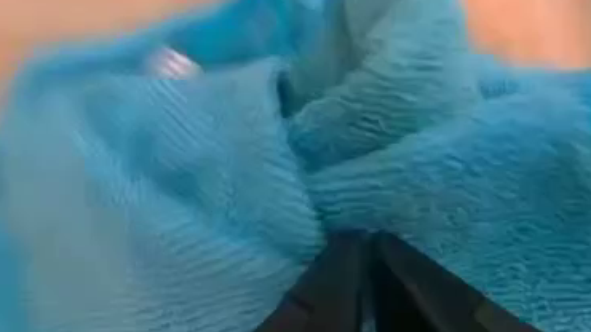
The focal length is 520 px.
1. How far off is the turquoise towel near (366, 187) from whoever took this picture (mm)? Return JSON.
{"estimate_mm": 107}
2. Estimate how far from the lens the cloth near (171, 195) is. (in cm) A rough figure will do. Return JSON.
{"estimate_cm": 12}
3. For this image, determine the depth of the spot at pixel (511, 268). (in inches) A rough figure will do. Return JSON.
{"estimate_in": 4}
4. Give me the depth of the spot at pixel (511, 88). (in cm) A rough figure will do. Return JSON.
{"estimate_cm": 11}
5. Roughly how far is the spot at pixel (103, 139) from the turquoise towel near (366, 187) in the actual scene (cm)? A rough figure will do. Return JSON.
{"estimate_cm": 7}
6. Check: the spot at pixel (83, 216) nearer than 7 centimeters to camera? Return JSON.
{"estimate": false}
